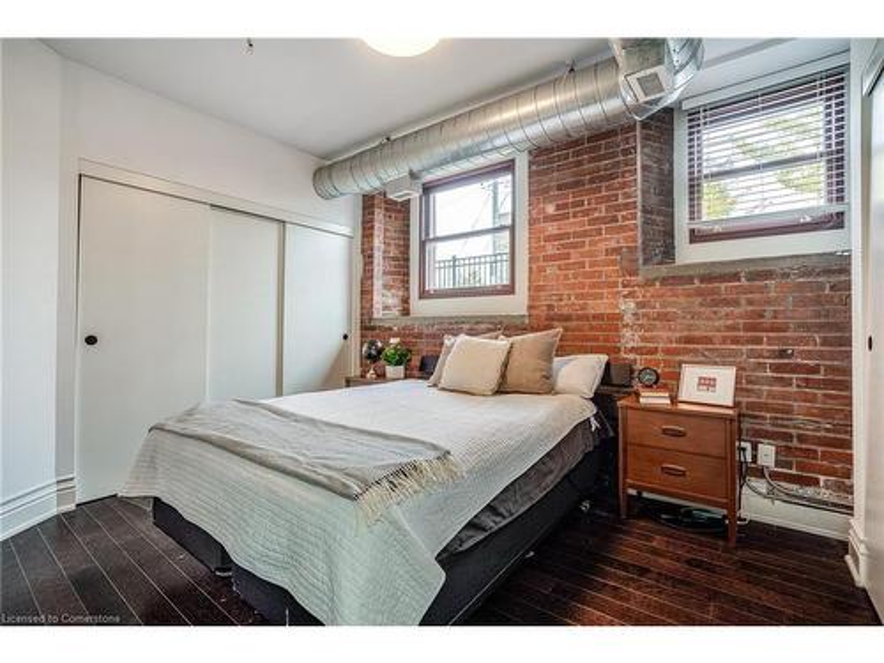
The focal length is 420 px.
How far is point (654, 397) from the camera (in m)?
2.252
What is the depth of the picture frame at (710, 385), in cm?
228.3
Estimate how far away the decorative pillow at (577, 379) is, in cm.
250.6
